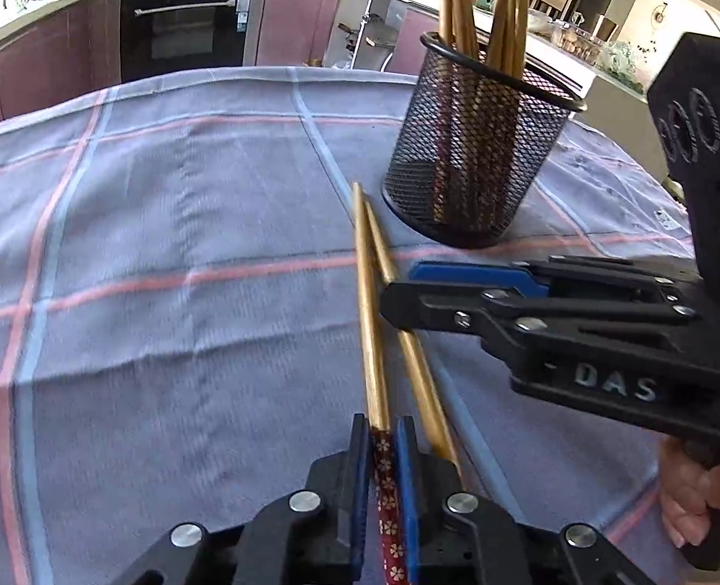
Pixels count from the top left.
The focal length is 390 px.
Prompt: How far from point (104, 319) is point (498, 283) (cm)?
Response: 15.7 centimeters

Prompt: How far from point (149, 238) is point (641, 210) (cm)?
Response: 42.7 centimeters

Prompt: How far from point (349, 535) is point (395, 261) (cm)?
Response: 13.2 centimeters

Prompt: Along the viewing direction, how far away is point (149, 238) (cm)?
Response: 15.9 centimeters

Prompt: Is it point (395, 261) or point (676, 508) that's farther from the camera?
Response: point (395, 261)

